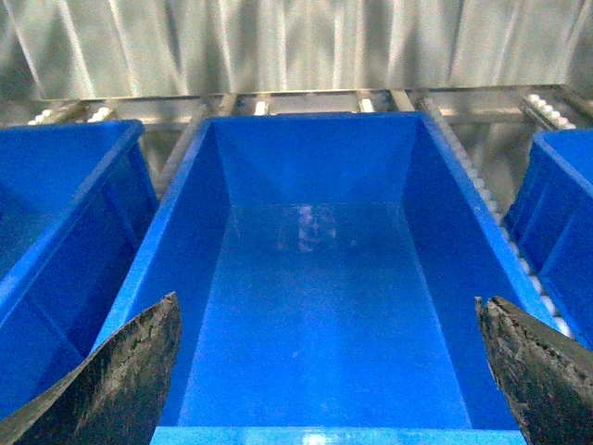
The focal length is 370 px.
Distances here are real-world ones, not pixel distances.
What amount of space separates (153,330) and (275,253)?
1.704 ft

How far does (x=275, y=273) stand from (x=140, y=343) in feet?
1.613

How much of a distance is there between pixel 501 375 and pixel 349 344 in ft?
1.281

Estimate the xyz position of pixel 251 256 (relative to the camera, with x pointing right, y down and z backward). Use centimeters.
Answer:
(-7.4, 4.7, -60.1)

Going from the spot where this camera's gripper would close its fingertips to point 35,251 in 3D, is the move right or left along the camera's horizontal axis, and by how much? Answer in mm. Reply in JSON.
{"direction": "left", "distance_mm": 256}

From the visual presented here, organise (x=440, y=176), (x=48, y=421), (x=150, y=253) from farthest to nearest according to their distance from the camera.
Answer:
(x=440, y=176), (x=150, y=253), (x=48, y=421)

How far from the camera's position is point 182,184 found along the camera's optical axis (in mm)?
471

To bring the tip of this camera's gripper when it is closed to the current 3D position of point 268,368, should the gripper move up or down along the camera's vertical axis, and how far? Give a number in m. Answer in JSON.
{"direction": "down", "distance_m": 0.148}

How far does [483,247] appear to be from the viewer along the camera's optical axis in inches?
14.71

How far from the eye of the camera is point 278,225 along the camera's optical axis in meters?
0.660

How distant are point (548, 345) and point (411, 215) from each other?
56.6 centimetres

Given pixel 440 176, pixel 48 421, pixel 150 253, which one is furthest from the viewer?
pixel 440 176

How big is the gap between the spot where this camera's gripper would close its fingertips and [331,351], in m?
0.383

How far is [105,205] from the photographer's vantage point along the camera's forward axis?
476mm

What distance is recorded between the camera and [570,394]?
0.071 metres

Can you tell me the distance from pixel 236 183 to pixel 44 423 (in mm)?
632

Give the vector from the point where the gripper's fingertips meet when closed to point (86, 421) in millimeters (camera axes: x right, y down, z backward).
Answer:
(-46, 12, 35)

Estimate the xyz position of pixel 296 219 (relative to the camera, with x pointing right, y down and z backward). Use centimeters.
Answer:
(-0.2, -1.4, -67.1)

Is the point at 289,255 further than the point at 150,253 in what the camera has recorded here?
Yes

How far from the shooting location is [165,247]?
395mm

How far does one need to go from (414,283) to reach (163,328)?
0.498 metres

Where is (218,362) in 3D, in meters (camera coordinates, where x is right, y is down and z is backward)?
(-0.097, 0.166, -0.453)

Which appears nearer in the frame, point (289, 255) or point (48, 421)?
point (48, 421)

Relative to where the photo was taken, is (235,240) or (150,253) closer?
(150,253)

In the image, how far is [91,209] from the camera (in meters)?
0.448

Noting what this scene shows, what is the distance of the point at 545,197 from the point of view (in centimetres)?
50.4

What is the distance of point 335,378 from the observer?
1.410 feet
